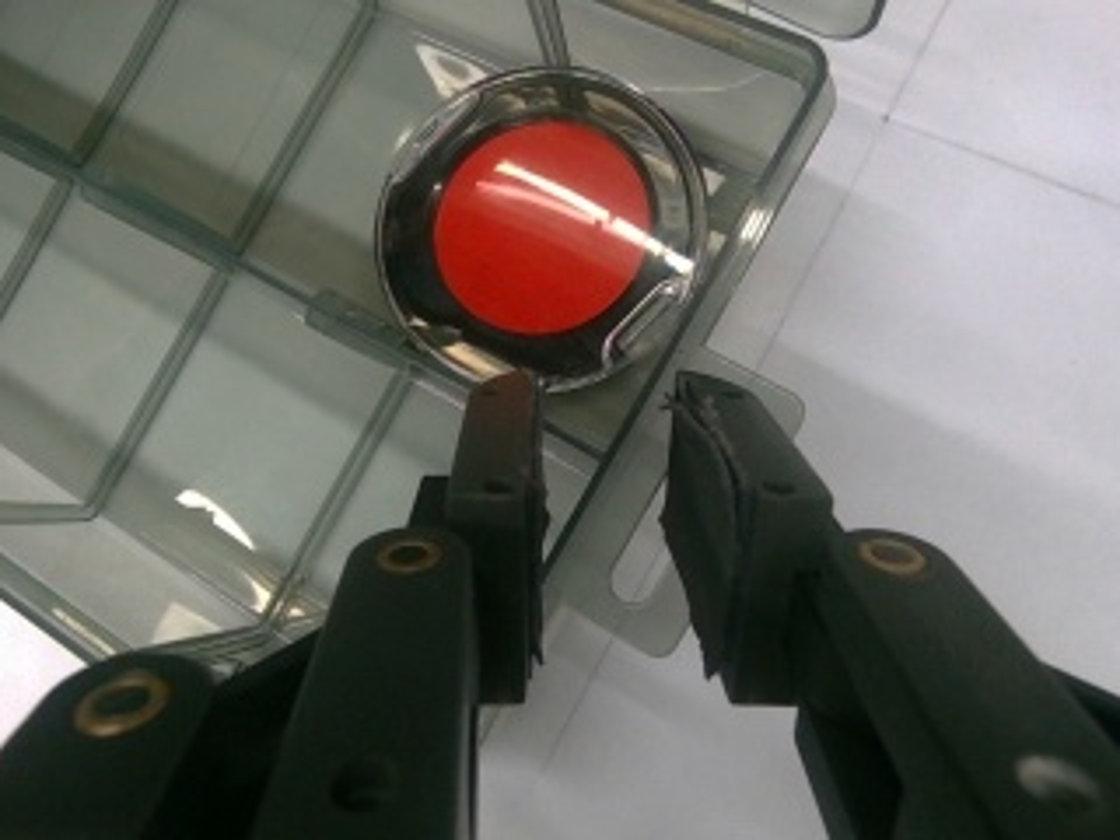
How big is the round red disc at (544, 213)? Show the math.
Actual span ≈ 3.9 cm
Endpoints: (521, 329), (563, 120)
Span in the image = sqrt((563 - 521)^2 + (329 - 120)^2) = 213 px
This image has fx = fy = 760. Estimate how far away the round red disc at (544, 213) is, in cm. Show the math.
Distance from the camera = focal length * actual span / span in the image = 760 * 3.9 / 213 = 13.9 cm
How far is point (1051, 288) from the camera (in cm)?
13.3
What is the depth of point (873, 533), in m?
0.074
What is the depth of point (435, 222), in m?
0.141
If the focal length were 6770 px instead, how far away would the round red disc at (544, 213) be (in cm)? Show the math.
Distance from the camera = focal length * actual span / span in the image = 6770 * 3.9 / 213 = 124.0 cm
